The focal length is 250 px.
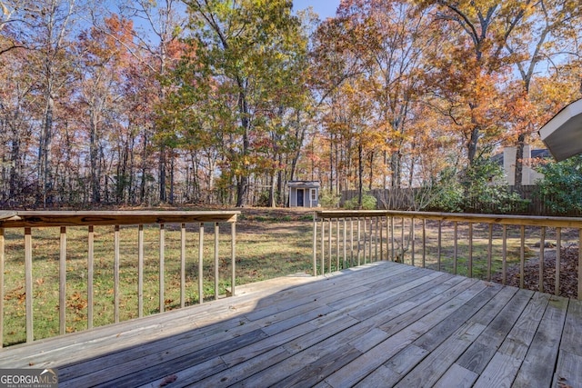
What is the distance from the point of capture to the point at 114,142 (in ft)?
53.4

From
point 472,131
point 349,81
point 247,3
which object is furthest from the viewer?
point 349,81

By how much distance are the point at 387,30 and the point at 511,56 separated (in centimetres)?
477

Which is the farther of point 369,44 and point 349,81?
point 349,81

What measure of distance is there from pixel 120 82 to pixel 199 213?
16534mm

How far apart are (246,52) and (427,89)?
665 centimetres

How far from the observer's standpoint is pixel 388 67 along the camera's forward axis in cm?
1146

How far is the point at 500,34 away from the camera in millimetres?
9773

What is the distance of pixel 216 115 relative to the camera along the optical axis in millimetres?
8023

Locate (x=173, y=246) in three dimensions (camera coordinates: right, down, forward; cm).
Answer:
(-258, 115, 545)

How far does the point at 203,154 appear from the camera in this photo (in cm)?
1770

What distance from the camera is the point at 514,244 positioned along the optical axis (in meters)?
6.11

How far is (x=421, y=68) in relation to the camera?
413 inches

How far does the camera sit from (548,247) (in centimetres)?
582

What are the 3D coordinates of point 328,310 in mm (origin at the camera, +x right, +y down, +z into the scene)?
(338, 1042, 2229)

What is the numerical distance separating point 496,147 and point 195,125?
12.6m

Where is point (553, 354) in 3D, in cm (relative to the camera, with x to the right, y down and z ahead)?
(170, 104, 161)

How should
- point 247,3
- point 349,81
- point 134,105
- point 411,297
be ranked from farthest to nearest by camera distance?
point 134,105 → point 349,81 → point 247,3 → point 411,297

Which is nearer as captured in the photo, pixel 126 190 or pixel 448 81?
pixel 448 81

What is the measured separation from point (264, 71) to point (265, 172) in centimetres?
342

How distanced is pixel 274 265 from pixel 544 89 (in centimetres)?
1254

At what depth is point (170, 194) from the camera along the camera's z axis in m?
16.9
